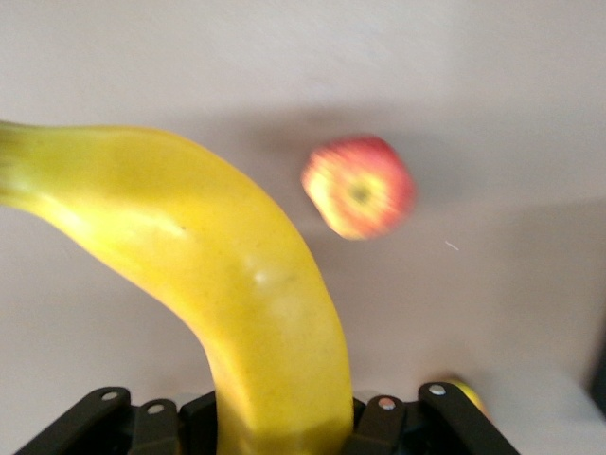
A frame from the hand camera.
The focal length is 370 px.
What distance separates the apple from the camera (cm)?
about 24.0 cm
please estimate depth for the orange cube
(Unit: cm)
not in view
